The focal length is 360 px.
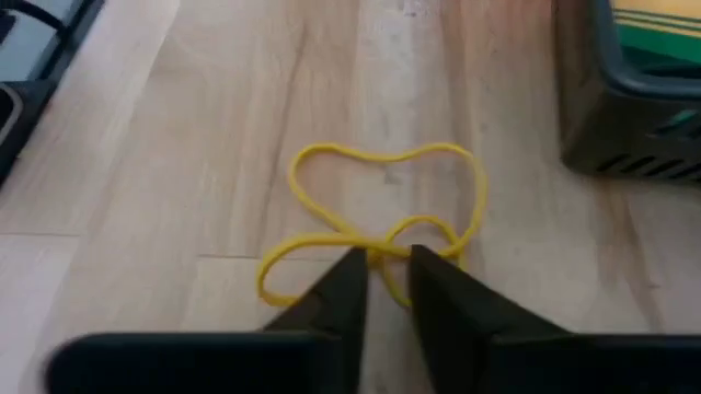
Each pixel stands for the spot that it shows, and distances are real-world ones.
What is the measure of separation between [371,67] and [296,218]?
0.227 ft

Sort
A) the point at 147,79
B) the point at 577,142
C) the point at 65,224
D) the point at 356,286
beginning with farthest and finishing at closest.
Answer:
the point at 147,79 > the point at 65,224 > the point at 577,142 > the point at 356,286

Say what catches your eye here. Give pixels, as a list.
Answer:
- yellow rubber band [372, 213]

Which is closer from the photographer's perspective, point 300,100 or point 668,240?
point 668,240

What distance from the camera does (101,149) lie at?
0.137 m

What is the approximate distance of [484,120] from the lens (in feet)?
0.416

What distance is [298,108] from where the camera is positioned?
0.447ft

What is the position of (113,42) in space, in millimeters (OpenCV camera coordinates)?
(-111, -72, 162)

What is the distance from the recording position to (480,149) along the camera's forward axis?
0.122 metres

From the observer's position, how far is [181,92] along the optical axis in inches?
5.71

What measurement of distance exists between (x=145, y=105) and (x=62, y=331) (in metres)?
0.087

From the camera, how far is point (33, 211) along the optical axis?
128 millimetres

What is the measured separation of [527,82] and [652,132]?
52mm

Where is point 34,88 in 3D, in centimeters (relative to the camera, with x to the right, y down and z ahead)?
(-13.7, -4.7, 15.1)

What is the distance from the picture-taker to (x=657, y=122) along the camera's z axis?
0.275 feet

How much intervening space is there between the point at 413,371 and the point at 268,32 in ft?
0.474

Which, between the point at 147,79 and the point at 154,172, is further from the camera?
the point at 147,79

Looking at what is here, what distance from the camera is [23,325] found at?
0.363ft
